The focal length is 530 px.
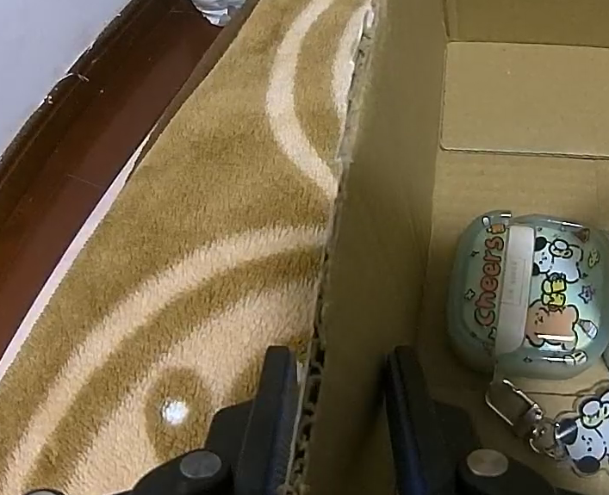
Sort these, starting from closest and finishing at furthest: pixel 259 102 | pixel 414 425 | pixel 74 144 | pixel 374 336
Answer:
pixel 414 425 < pixel 374 336 < pixel 259 102 < pixel 74 144

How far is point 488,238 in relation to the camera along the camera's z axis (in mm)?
165

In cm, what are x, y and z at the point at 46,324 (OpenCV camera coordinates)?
(-13.2, 4.0, 24.7)

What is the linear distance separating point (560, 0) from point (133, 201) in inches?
9.20

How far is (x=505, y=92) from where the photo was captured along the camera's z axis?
0.220 m

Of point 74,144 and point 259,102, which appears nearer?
point 259,102

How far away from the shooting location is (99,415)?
8.42 inches

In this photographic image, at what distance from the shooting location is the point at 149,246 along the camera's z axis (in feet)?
0.826

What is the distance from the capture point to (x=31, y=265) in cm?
88.5

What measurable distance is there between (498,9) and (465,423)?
197 mm

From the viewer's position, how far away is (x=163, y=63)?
40.97 inches

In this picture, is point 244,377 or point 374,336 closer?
point 374,336

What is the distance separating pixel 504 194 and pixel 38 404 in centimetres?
22.9

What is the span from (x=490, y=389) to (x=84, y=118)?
1.048m

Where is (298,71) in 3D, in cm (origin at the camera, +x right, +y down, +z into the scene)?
(-0.4, -9.9, 28.9)

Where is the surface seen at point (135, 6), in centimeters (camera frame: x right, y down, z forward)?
(-36.7, -50.7, 101.2)

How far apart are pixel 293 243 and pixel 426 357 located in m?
0.080

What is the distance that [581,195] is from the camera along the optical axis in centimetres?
18.8

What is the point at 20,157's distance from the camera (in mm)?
918

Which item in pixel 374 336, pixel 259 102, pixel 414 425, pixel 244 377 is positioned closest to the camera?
pixel 414 425

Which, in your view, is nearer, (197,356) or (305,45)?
(197,356)

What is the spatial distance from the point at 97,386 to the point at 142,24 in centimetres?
102.0

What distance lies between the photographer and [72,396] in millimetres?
222
